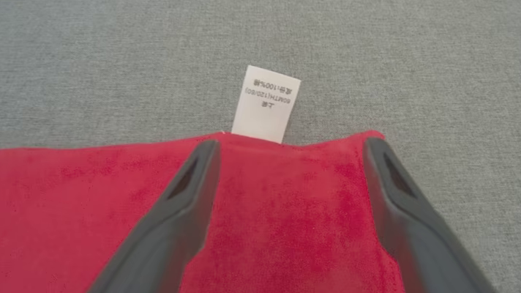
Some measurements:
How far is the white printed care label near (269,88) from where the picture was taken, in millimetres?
163 millimetres or so.
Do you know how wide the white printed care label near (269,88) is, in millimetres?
About 25 millimetres.
